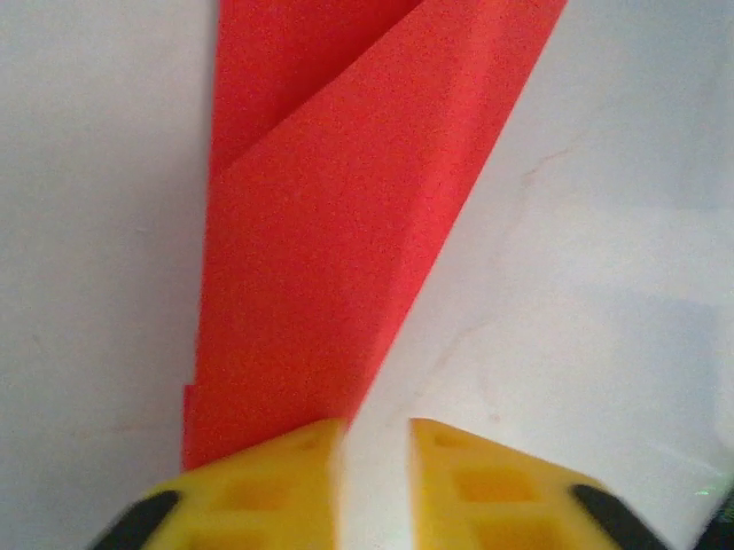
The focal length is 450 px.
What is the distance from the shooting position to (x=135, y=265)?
0.08 metres

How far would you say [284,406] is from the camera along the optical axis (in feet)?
0.32

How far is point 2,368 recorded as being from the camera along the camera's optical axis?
0.236 ft

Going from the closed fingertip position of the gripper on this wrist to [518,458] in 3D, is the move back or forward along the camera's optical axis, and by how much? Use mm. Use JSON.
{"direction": "back", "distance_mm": 22}

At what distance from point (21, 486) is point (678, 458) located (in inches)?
11.55

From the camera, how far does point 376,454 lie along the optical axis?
12.0 centimetres

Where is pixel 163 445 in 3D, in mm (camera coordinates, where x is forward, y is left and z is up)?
(88, 40, -34)

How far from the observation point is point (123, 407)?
0.08 metres

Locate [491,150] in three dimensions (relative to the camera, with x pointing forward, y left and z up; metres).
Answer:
(0.123, -0.034, 0.034)

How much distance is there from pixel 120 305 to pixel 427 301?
72mm

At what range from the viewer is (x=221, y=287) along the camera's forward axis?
8.7 centimetres

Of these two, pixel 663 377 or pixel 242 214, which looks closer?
pixel 242 214

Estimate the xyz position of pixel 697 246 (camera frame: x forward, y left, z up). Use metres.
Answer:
(0.210, -0.156, 0.013)

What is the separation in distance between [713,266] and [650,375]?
0.230 ft

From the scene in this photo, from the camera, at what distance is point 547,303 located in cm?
15.1

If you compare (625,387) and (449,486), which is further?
(625,387)

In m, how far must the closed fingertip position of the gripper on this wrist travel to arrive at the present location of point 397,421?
0.03

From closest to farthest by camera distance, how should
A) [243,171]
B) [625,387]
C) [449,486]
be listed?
[449,486] → [243,171] → [625,387]

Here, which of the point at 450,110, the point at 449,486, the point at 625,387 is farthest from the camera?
the point at 625,387

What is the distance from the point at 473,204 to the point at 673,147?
11.5cm

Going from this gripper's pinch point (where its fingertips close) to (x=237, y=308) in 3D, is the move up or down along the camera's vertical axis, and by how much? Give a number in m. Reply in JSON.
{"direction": "up", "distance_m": 0.028}

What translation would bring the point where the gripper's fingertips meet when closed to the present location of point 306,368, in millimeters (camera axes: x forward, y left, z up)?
(5, 15, 14)

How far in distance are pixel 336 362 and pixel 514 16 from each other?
9.9cm

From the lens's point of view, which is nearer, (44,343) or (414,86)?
(44,343)

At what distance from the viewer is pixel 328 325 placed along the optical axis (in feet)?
0.33

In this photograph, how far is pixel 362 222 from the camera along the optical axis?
0.10 m

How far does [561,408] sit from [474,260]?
3.14 inches
